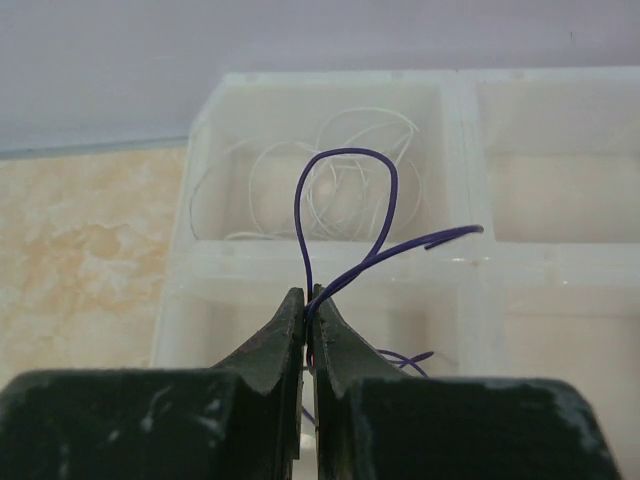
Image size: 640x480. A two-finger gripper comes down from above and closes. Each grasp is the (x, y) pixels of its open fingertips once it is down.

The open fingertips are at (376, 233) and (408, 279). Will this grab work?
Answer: Yes

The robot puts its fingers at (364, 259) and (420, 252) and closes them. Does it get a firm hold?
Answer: No

